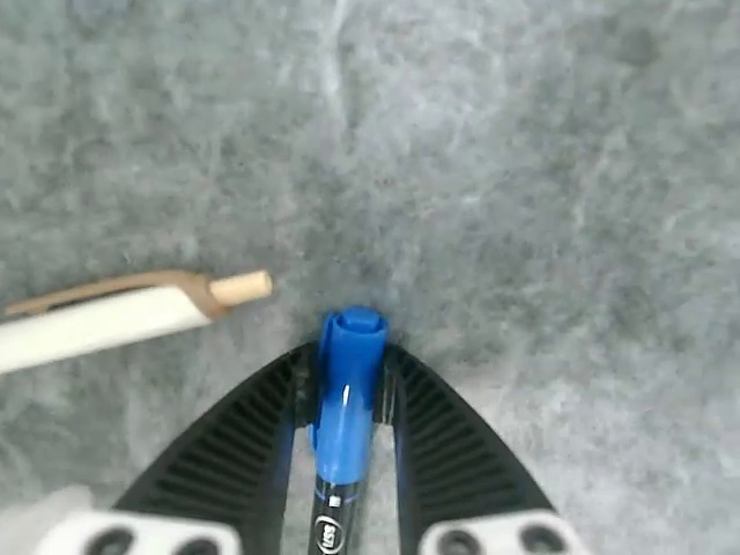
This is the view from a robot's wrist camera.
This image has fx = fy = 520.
Query: At what distance from the camera does the spot at pixel 458,19 appear?
Result: About 0.095 meters.
Query: What depth would a depth sensor at the camera report for the spot at pixel 279,393?
Result: About 0.107 meters.
Query: Which is nearer to the camera, would you say: the spot at pixel 140,468 or the spot at pixel 621,259?
Result: The spot at pixel 621,259.
Query: Please tell me the depth of the spot at pixel 362,502 as seen from the camera.
Result: About 0.138 meters.
Query: how far away is the spot at pixel 676,265 from the camera in this shot
Result: About 0.110 meters.
Query: Judge whether the spot at pixel 474,413 lies more than 0.16 meters away from the camera.
Result: No.
Query: I need the actual distance from the spot at pixel 140,468 to the spot at pixel 279,393, not the on-screen one.
Result: About 0.057 meters.
Query: How far is the spot at pixel 458,19 from the spot at pixel 362,502?
Result: About 0.117 meters.
